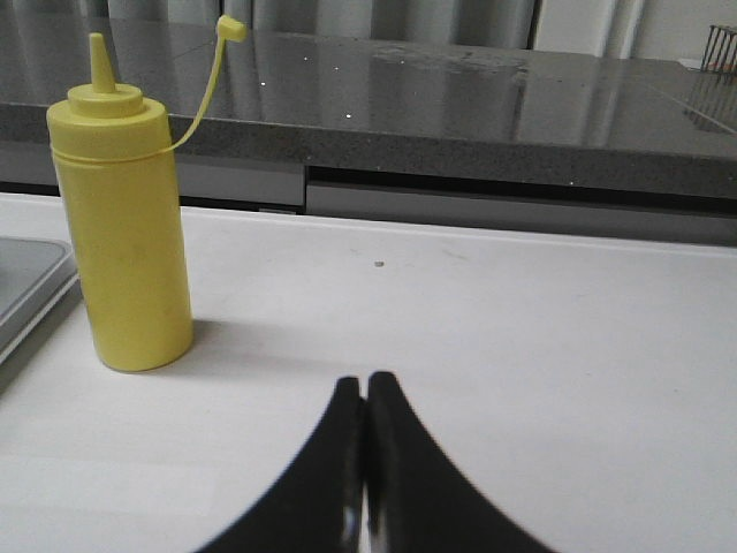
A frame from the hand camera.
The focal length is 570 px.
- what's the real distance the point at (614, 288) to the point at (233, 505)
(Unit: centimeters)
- Roughly 36.6 centimeters in a straight line.
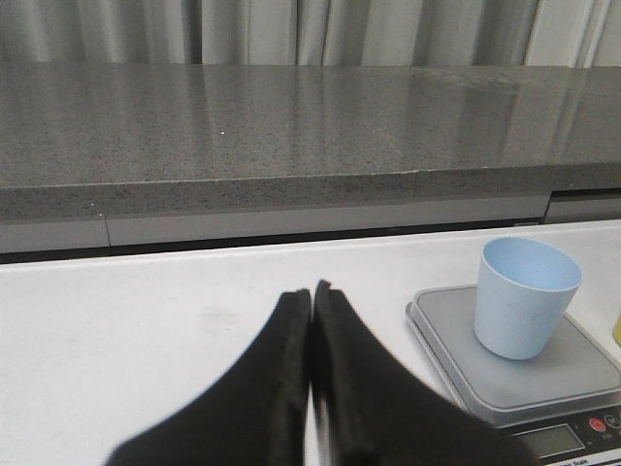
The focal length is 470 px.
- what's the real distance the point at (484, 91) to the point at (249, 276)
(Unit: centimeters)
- Roughly 67.3 centimeters in a straight line.
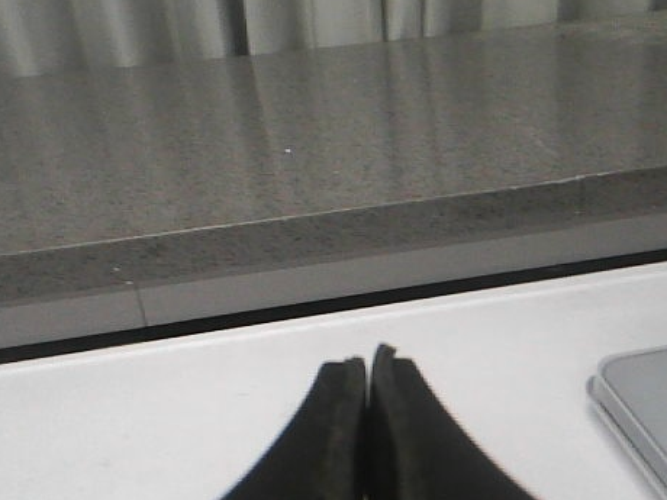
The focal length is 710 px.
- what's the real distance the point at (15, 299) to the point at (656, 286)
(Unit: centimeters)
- Roughly 52.4 centimeters in a straight line.
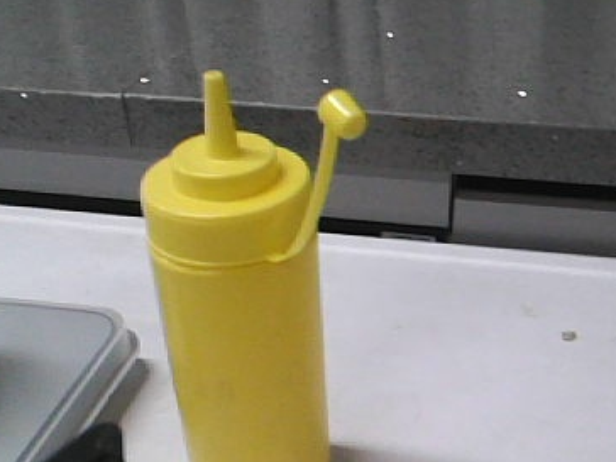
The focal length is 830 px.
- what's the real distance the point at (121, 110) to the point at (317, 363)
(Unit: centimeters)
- Roughly 31.4 centimeters in a straight line.
